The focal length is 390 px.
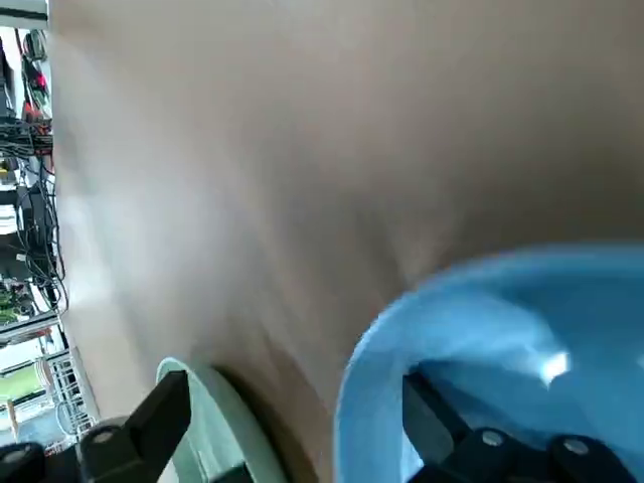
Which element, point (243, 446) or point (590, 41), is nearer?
point (590, 41)

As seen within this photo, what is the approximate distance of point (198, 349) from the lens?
31.9 cm

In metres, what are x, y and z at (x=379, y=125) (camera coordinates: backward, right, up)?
(-0.133, 0.019, 0.040)

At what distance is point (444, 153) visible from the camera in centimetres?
11.7

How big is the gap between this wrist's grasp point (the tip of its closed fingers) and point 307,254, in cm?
5.5

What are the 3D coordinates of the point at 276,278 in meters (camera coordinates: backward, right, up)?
(-0.204, -0.025, -0.018)

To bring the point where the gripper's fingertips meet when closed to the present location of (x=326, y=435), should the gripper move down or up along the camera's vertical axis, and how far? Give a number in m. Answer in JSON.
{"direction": "down", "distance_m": 0.045}

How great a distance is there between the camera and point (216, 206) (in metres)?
0.238

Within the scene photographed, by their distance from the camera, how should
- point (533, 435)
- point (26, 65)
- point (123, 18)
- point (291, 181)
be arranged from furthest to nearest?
point (26, 65), point (123, 18), point (291, 181), point (533, 435)

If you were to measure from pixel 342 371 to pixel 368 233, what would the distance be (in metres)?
0.070

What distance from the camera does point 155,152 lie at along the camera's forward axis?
298 millimetres

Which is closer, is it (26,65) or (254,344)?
(254,344)

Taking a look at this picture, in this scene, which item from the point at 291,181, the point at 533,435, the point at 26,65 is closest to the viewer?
the point at 533,435

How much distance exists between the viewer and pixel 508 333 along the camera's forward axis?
109 mm

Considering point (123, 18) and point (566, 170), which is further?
point (123, 18)

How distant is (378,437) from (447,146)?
0.354 ft

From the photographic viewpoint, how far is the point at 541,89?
94 mm

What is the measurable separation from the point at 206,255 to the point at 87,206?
37.3 cm

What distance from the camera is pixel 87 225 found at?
566 millimetres

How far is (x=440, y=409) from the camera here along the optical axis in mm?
113

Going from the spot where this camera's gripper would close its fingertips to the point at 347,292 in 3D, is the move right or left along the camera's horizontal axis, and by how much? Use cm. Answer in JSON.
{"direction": "right", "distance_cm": 1.9}

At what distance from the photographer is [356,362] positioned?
13.1 cm

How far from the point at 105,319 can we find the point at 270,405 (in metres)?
0.505

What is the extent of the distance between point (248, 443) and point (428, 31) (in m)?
0.229

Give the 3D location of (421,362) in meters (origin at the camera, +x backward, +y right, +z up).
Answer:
(-0.133, 0.033, -0.041)

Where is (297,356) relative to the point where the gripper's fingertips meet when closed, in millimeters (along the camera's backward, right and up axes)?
(-50, -5, -5)

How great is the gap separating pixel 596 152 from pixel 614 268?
0.088 ft
